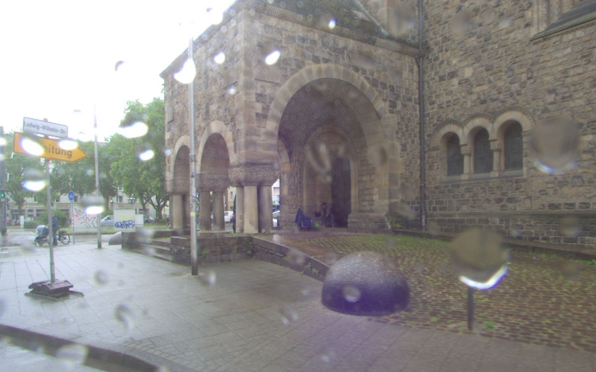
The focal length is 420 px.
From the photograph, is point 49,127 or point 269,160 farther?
point 269,160

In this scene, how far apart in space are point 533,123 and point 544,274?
6.04 meters

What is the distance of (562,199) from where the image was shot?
37.8ft

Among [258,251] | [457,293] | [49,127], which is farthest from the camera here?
[258,251]

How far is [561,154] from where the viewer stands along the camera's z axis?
11.5 meters

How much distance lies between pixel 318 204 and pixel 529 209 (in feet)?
27.6

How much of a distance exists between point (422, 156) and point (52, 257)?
12.8 m

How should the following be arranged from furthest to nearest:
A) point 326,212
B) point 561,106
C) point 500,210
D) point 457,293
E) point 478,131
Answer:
1. point 326,212
2. point 478,131
3. point 500,210
4. point 561,106
5. point 457,293

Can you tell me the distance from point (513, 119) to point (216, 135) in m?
8.96

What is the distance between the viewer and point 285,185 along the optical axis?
19717 mm

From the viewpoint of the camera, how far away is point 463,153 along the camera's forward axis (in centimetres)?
1410

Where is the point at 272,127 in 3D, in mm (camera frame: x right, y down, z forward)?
(-715, -1558, 11874)

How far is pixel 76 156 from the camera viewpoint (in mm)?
7756

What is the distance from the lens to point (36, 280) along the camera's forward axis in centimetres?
890

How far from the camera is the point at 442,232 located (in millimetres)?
14261

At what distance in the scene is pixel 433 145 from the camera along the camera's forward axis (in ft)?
49.1

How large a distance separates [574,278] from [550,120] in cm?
596

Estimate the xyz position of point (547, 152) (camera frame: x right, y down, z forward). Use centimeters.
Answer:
(689, -88, 1187)

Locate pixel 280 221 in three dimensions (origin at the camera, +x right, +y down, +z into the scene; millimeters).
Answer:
(-847, 1642, 19856)

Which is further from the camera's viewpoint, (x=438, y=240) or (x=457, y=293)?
(x=438, y=240)

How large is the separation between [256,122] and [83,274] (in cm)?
560

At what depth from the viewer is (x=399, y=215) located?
1447 cm

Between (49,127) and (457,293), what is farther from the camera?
(49,127)
